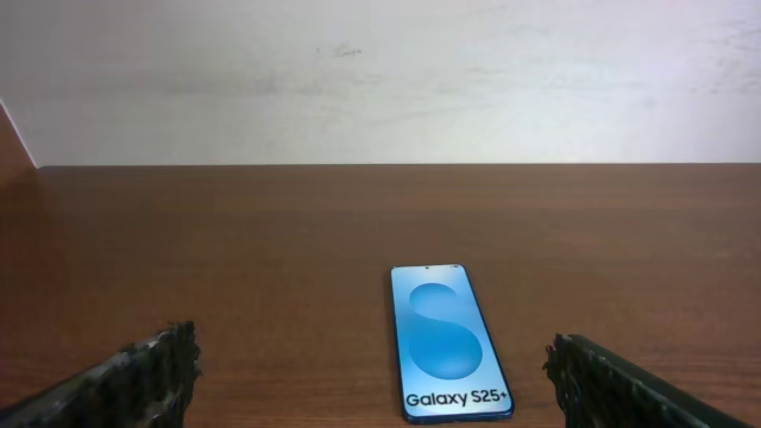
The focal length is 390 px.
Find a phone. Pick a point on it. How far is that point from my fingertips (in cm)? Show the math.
Where the fingertips would meet: pixel (377, 351), depth ≈ 9.5 cm
Phone: pixel (456, 390), depth ≈ 27.1 cm
Ahead = object depth − fingertip depth = 27.1 − 9.5 = 17.6 cm
Right of the fingertips ≈ 5.4 cm
Down from the fingertips ≈ 9.0 cm
Distance = √(ahead² + right² + down²) = √(17.6² + 5.4² + 9.0²) = 20.5 cm
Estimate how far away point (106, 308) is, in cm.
35.2
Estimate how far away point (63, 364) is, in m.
0.298
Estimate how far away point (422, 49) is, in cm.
54.8
